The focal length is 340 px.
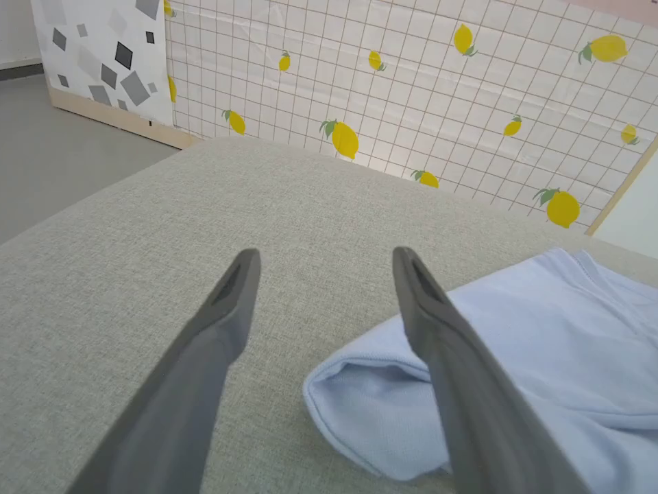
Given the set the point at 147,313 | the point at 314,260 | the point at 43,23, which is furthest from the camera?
the point at 43,23

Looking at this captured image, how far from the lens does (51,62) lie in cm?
103.9

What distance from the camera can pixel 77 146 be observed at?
1.00m

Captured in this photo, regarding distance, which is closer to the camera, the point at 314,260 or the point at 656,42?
the point at 314,260

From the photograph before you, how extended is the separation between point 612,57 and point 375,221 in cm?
74.1

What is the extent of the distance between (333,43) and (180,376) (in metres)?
0.90

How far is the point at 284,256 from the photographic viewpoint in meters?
0.25

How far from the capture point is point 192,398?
0.06 m

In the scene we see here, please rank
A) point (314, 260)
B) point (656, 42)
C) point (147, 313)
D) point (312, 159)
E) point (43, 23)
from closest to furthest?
point (147, 313) < point (314, 260) < point (312, 159) < point (656, 42) < point (43, 23)

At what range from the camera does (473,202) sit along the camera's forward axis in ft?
1.32

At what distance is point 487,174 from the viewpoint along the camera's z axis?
2.841 feet

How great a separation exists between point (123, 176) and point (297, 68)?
581mm

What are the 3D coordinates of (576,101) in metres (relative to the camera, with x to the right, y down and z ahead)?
(0.541, -0.318, 0.725)

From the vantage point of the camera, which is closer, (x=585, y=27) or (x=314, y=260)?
(x=314, y=260)

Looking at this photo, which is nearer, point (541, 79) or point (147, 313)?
point (147, 313)

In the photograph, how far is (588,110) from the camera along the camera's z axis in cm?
72.7

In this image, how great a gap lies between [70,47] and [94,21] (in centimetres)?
15.3

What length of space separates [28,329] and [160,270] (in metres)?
0.08

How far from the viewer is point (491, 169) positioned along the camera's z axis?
85.5cm

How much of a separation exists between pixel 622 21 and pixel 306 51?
0.66 metres

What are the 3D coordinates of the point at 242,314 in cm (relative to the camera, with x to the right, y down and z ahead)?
(-2.2, 1.7, 8.6)

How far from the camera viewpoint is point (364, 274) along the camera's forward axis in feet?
0.82

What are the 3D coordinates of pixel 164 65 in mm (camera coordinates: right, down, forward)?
(-484, -538, 936)
